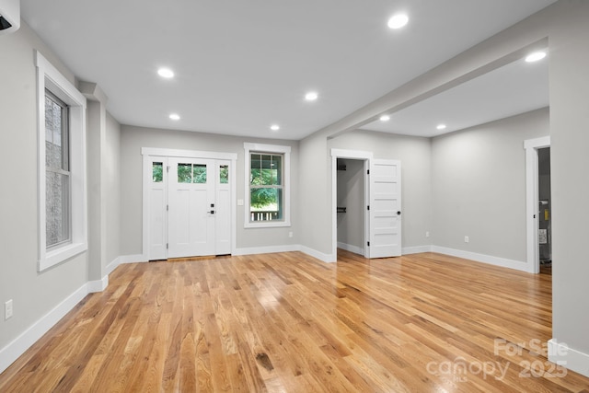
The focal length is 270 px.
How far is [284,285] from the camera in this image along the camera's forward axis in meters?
3.72

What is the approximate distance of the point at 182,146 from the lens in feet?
17.8

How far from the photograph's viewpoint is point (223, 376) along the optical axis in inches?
70.8

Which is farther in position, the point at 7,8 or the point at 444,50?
the point at 444,50

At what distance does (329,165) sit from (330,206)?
812 millimetres

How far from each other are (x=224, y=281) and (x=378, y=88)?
11.1 ft

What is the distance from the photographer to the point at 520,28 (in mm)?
2107

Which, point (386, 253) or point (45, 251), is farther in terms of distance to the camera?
point (386, 253)

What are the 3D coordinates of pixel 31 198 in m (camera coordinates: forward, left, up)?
(2.26, 2.22, -0.02)

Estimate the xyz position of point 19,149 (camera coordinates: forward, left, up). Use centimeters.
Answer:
(211, 217, 37)

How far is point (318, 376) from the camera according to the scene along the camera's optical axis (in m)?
1.80

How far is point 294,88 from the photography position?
11.3ft

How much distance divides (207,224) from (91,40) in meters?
3.77

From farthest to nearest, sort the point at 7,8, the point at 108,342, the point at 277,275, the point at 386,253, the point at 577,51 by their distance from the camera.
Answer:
the point at 386,253 > the point at 277,275 > the point at 108,342 > the point at 577,51 > the point at 7,8

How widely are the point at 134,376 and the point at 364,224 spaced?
4717mm

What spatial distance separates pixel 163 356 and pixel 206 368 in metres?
0.40

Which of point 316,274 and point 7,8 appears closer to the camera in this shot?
point 7,8

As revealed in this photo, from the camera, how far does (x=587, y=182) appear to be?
177 centimetres

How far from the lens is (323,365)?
6.29 feet

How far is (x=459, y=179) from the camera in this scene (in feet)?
18.4

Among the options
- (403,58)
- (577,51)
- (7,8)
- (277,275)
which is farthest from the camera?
(277,275)

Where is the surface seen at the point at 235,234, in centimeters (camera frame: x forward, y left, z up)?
(577, 128, -81)

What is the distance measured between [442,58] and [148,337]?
379 cm
